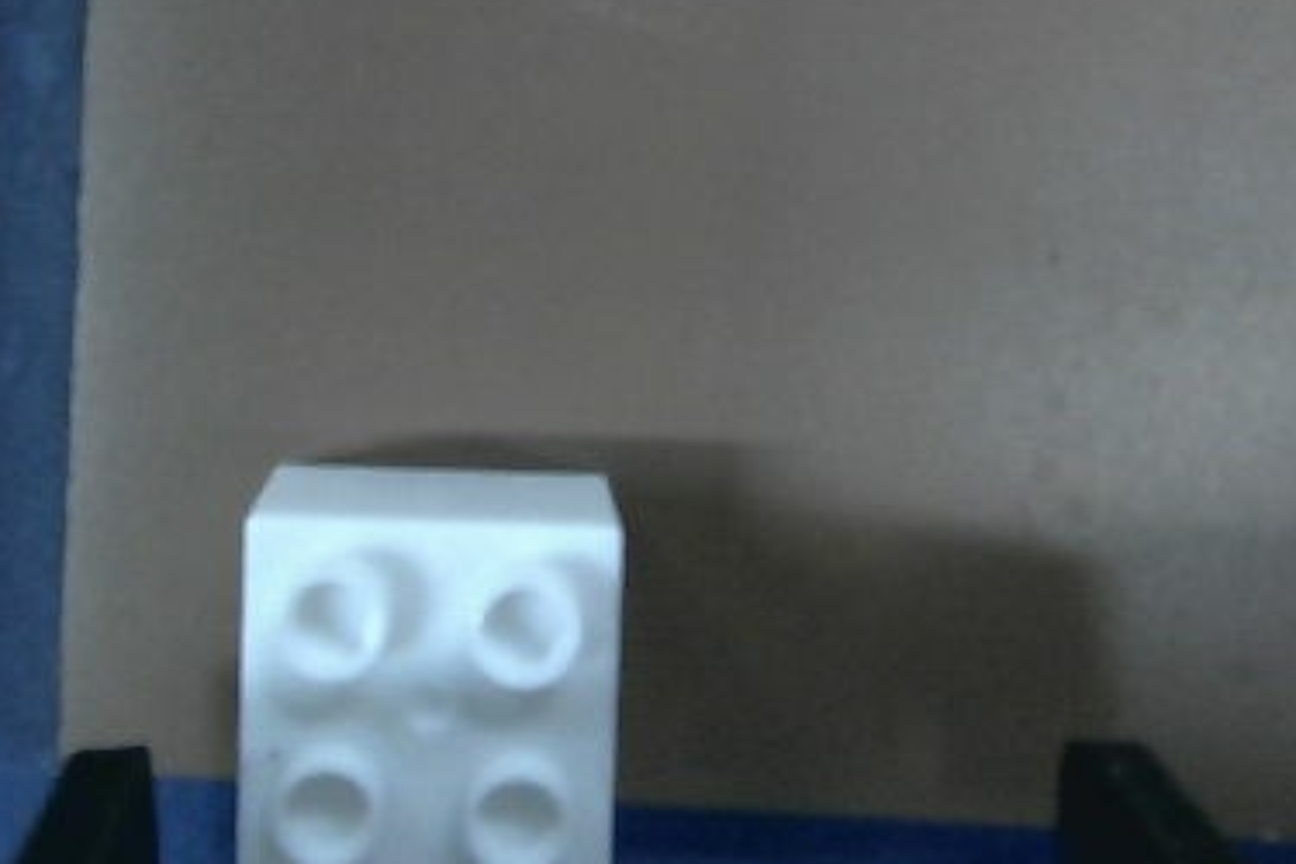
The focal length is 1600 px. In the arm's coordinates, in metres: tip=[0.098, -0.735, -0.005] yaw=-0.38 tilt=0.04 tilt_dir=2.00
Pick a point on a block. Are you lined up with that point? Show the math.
Block: at (433, 613)
Going straight down, the gripper lands at: (616, 780)
Gap right in the image: about -0.018 m
Gap up in the image: about 0.023 m
Image right, in the arm's axes = (cos(yaw), sin(yaw)) = (cos(-0.38), sin(-0.38)) = (0.929, -0.371)
Image up, in the arm's axes = (-sin(yaw), cos(yaw)) = (0.371, 0.929)
Move = gap right * image right + gap up * image up = -0.018 * (0.929, -0.371) + 0.023 * (0.371, 0.929) = (-0.008, 0.028) m
Goal = tip + move = (0.098, -0.735) + (-0.008, 0.028) = (0.090, -0.707) m
Distance to move = sqrt((-0.008)^2 + 0.028^2) = 0.029 m
Lined up (within 0.02 m)? 0.029 >= 0.02, so no
